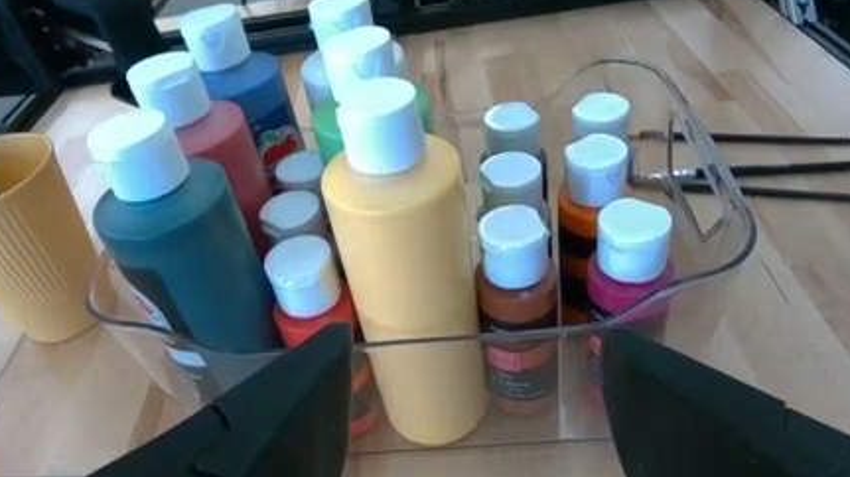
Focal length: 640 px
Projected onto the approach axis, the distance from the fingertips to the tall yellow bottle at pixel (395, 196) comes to 10.2 centimeters.
